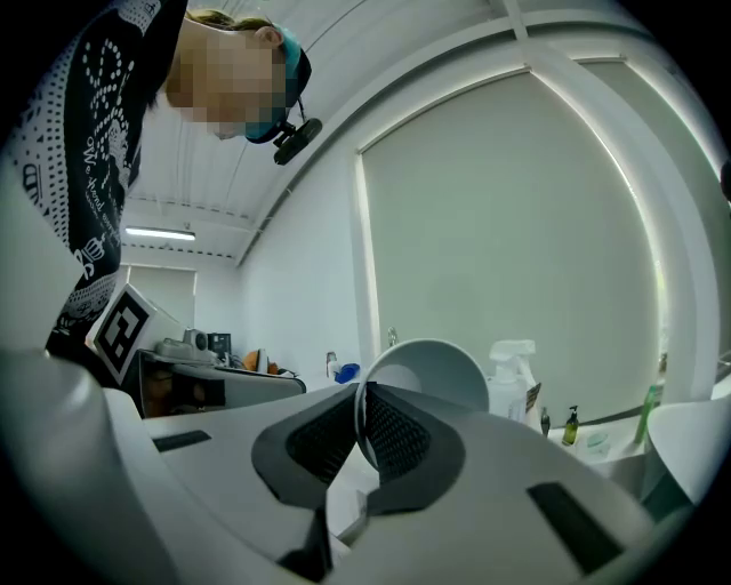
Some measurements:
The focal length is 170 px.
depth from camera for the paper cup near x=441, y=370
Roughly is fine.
12 centimetres

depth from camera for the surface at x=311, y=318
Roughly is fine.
132 centimetres

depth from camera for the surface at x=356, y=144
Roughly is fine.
125 centimetres

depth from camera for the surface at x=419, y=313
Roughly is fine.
92 centimetres

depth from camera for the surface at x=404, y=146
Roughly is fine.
100 centimetres

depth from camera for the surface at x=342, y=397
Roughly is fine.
9 centimetres

